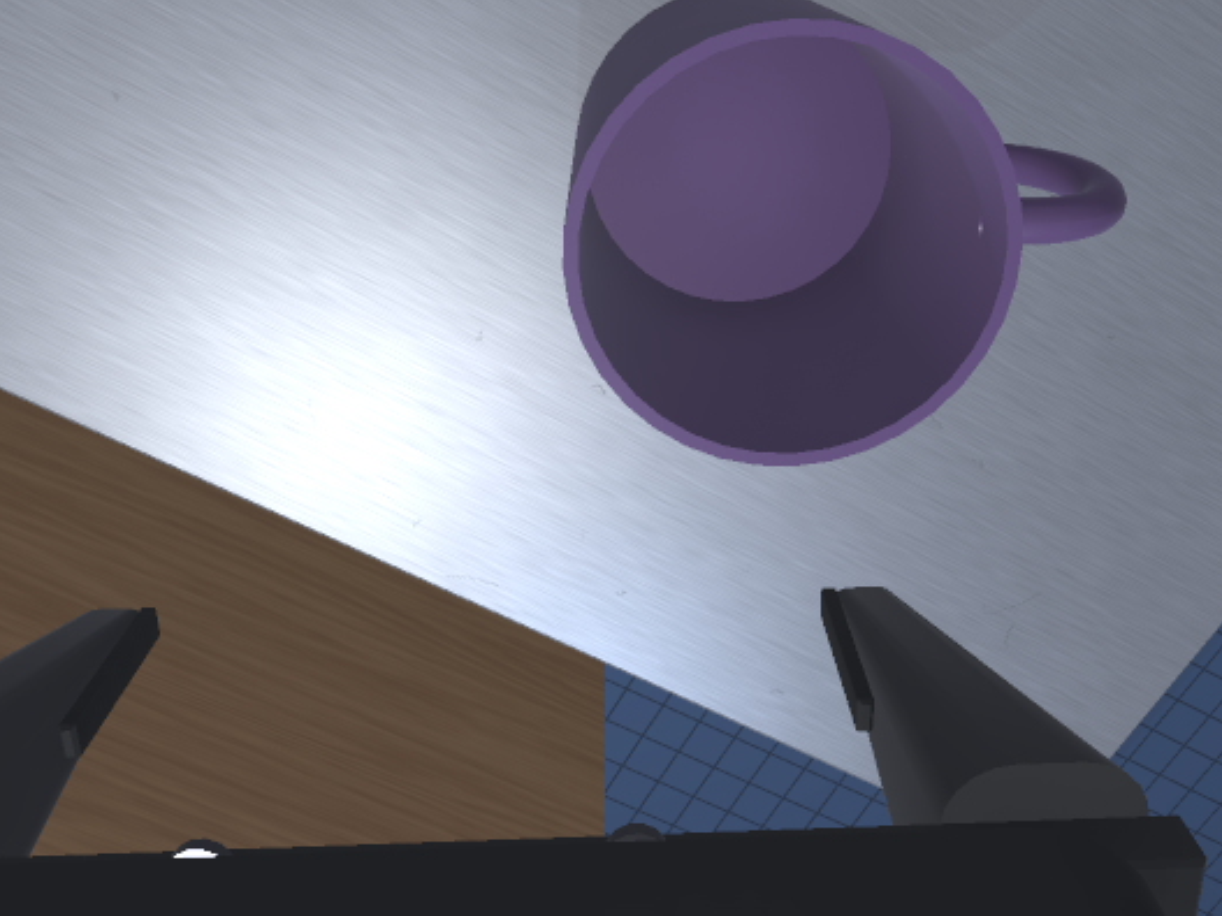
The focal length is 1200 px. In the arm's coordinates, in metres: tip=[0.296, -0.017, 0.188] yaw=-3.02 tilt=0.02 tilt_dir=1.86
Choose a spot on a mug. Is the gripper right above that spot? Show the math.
Mug: at (796, 226)
Where the gripper would land: (556, 218)
Gap right in the image ≈ 0.068 m
Gap up in the image ≈ -0.003 m
Image right, in the arm's axes = (cos(yaw), sin(yaw)) = (cos(-3.02), sin(-3.02)) = (-0.993, -0.121)
Image up, in the arm's axes = (-sin(yaw), cos(yaw)) = (0.121, -0.993)
Move = gap right × image right + gap up × image up = 0.068 × (-0.993, -0.121) + (-0.003) × (0.121, -0.993) = (-0.068, -0.005) m
New position = tip + move = (0.296, -0.017) + (-0.068, -0.005) = (0.228, -0.022) m
Distance to move = √((-0.068)² + (-0.005)²) = 0.068 m
Lined up (within 0.02 m)? 0.068 ≥ 0.02, so no
